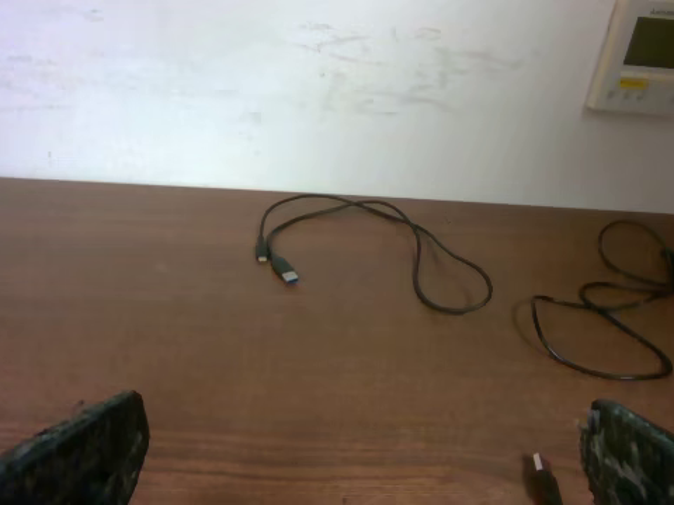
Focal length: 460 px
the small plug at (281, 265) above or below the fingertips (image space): Above.
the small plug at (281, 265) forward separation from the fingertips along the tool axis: 32.9 cm.
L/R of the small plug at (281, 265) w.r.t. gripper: Left.
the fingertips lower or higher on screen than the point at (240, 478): Higher.
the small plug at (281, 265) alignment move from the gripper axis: 8.9 cm to the left and 12.8 cm down.
